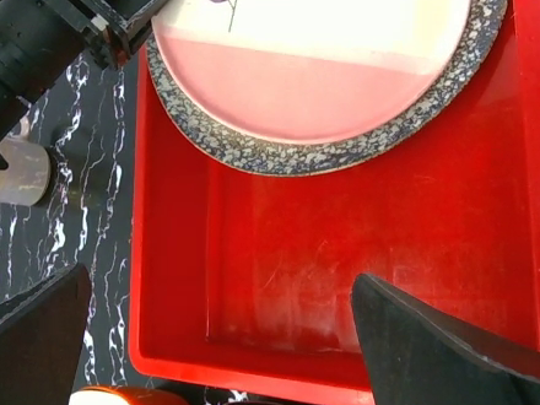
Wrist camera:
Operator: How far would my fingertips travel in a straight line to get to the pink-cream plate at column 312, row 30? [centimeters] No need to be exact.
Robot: Roughly 23 centimeters
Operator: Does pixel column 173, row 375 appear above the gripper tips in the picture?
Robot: No
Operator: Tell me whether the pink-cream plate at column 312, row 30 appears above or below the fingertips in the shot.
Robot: Above
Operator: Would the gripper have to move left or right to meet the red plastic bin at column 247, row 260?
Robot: Right
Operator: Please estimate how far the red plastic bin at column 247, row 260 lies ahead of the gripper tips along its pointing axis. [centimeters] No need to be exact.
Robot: Roughly 16 centimeters
